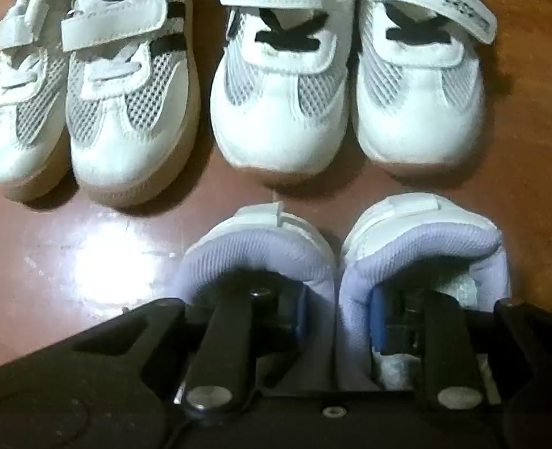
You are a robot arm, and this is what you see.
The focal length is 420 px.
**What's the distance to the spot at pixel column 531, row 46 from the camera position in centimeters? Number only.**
18.4

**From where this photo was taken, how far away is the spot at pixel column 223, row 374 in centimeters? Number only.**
6.6

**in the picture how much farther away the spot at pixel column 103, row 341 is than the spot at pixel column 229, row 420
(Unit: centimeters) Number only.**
2.1

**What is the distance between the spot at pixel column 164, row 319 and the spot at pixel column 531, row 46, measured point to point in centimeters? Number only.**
22.1

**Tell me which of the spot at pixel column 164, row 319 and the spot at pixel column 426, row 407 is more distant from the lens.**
spot at pixel column 164, row 319

